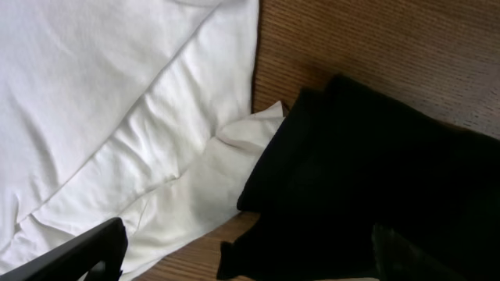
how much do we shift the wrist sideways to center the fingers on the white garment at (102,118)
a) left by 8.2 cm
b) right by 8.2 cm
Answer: a
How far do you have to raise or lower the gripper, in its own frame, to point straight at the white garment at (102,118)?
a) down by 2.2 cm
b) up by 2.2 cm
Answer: b
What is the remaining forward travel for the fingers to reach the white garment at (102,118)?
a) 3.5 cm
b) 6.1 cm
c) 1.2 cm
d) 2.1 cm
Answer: b
